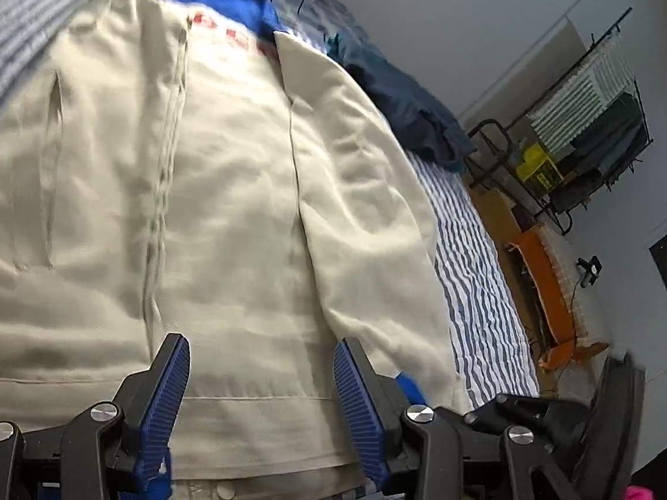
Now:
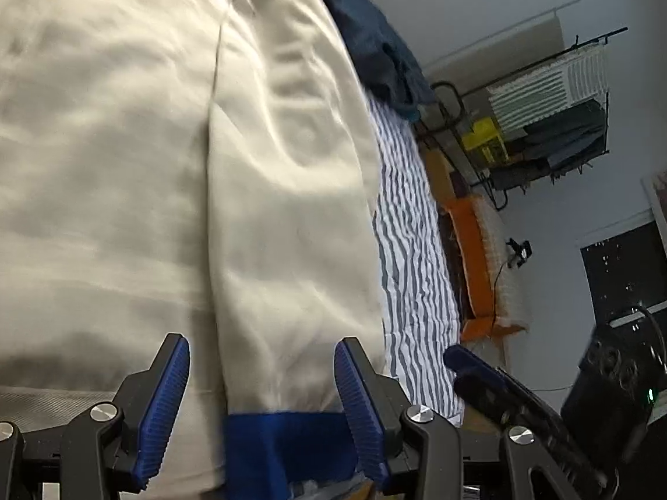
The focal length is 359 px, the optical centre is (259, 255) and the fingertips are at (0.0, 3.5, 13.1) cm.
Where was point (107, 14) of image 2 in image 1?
[212, 142]
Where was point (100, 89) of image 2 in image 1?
[223, 200]
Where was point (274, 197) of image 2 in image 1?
[358, 259]
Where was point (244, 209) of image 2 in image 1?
[339, 270]
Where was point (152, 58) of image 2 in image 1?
[251, 171]
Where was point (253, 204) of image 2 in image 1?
[344, 266]
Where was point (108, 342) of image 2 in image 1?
[261, 365]
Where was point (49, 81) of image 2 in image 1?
[188, 197]
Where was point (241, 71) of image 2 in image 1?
[314, 169]
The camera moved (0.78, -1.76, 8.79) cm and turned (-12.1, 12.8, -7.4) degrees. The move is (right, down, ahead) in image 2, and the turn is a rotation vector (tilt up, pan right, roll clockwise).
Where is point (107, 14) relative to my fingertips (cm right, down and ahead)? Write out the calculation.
Match in image 1: (212, 142)
Lens distortion: too large to triangulate
Depth by eye: about 16.8 cm
Right of the camera: about -9.3 cm
Down from the camera: about -14.7 cm
From the fingertips = (right, down, depth) - fingertips = (-9.3, -14.7, 16.8) - (0.0, 3.5, 13.1) = (-9.3, -18.2, 3.7) cm
Would closing now pinch that exact spot? no
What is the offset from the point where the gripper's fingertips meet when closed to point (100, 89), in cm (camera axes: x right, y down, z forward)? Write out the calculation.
Match in image 1: (223, 200)
Lens distortion: too large to triangulate
Depth by eye: about 16.7 cm
Right of the camera: about -8.7 cm
Down from the camera: about -9.1 cm
From the fingertips = (right, down, depth) - fingertips = (-8.7, -9.1, 16.7) - (0.0, 3.5, 13.1) = (-8.7, -12.6, 3.6) cm
Would closing now pinch that exact spot? no
